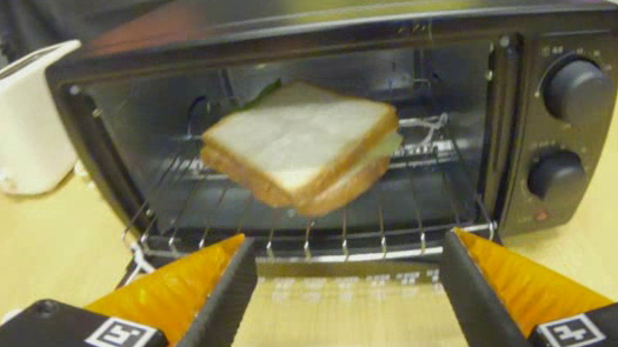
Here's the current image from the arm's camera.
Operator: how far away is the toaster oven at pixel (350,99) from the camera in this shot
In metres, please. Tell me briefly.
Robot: The depth is 0.268 m.
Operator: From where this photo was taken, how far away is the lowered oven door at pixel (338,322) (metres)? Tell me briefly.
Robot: About 0.236 m.
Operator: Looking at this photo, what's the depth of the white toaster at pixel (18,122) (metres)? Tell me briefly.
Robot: Somewhere near 0.357 m.
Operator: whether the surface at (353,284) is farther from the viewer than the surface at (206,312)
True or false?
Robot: True
